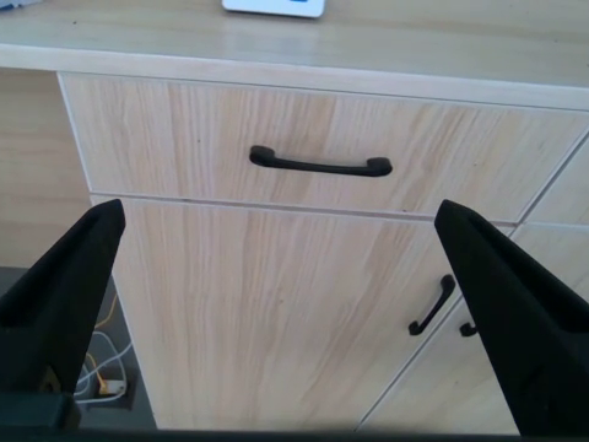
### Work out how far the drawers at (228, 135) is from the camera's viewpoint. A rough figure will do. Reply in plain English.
The photo places the drawers at (228, 135) at a depth of 36 cm.

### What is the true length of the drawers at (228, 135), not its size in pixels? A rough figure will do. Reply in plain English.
Measured end to end, the drawers at (228, 135) are approximately 45 cm.

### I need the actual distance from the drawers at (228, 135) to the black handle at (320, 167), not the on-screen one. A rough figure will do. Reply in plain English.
distance from the drawers at (228, 135) to the black handle at (320, 167) is roughly 9 cm

